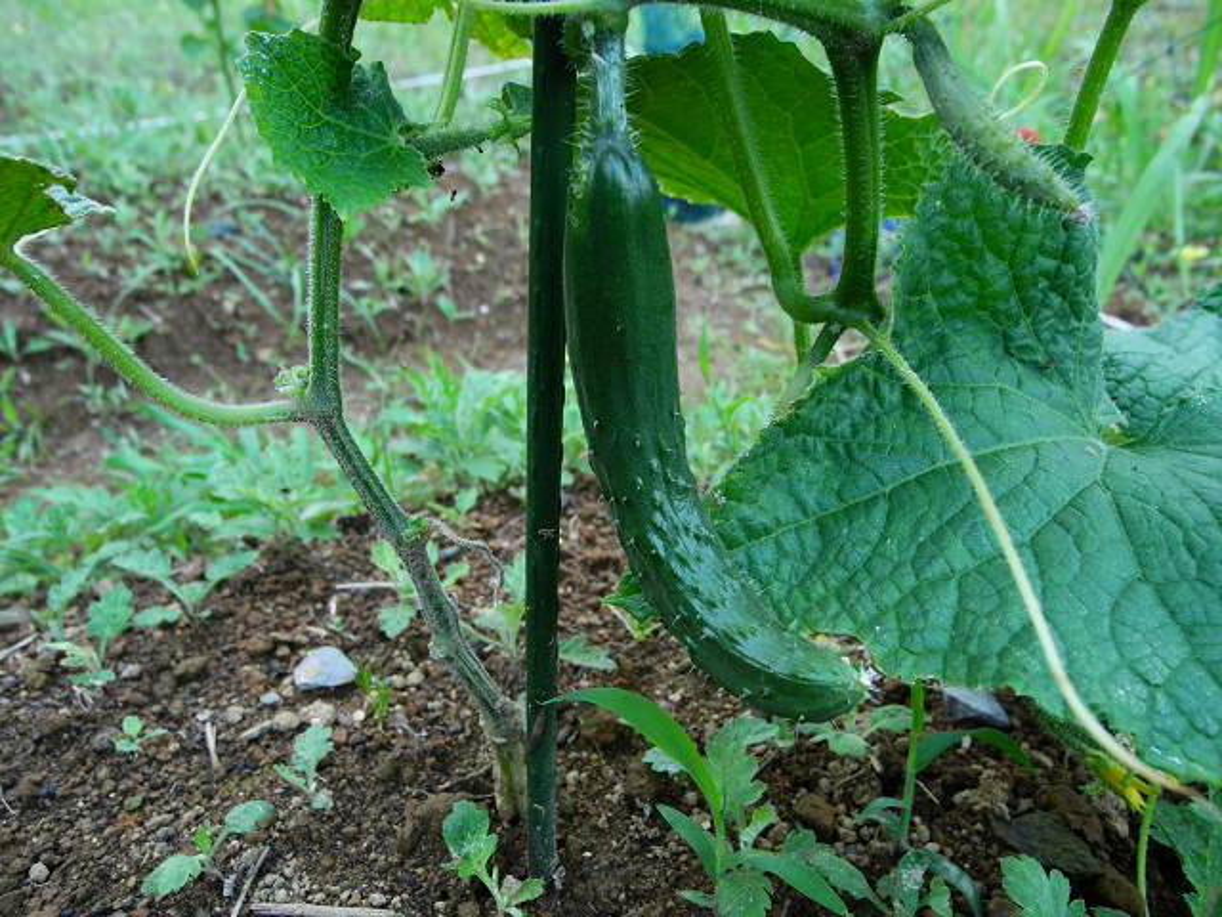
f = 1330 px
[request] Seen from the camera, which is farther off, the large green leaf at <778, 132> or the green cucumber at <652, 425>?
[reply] large green leaf
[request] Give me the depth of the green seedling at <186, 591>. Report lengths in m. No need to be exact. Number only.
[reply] 0.66
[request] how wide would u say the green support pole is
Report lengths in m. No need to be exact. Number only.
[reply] 0.01
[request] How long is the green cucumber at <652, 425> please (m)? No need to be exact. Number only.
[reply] 0.21
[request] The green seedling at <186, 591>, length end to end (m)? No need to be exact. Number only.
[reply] 0.07
